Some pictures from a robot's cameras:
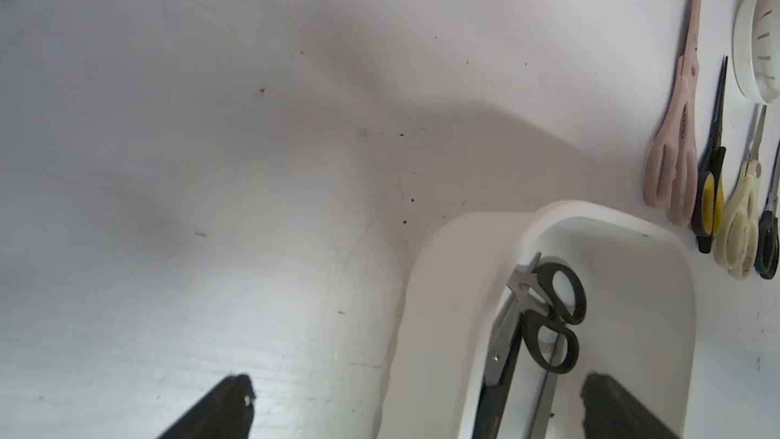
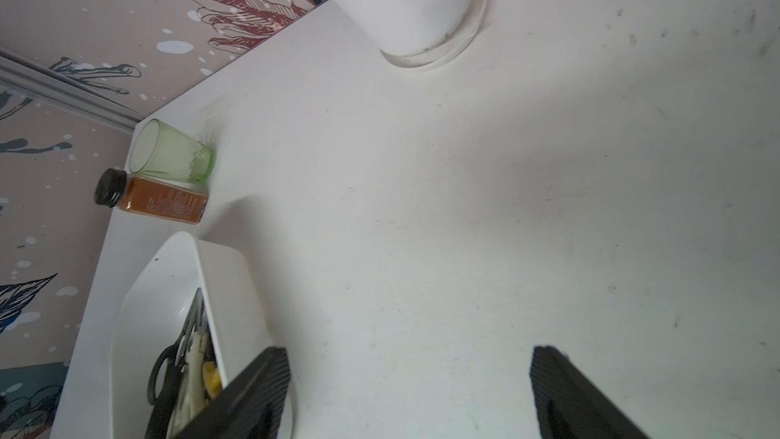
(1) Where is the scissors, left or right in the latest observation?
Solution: left
